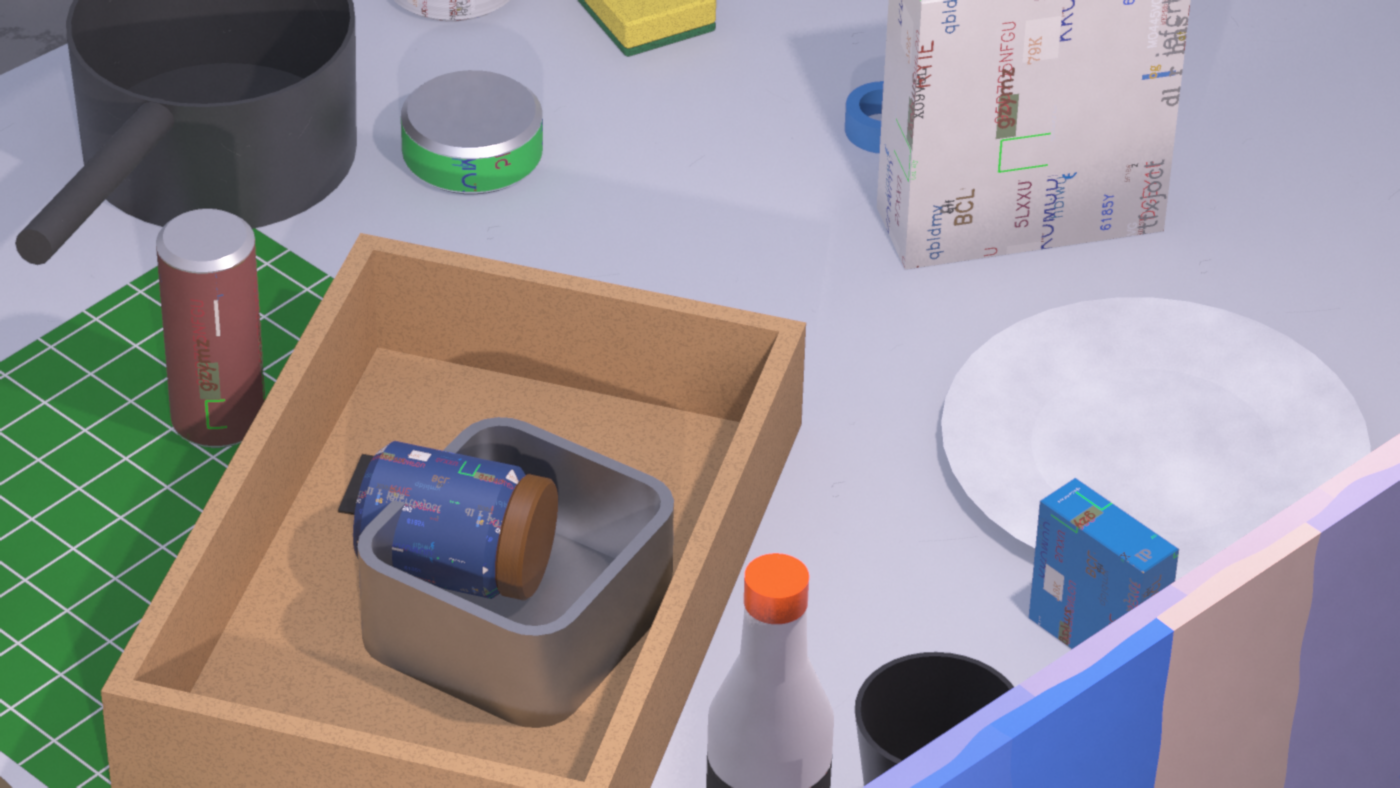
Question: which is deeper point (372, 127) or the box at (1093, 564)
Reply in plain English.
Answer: Point (372, 127) lies farther out.

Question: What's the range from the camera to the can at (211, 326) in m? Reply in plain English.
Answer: Approximately 2.29 m.

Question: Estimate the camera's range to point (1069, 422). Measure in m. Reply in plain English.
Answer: The depth is 2.38 m.

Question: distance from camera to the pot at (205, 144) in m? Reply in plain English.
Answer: I'd estimate 2.45 m.

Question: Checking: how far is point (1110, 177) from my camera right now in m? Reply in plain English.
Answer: That's 2.48 m.

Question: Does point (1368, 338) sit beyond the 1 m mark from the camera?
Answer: yes

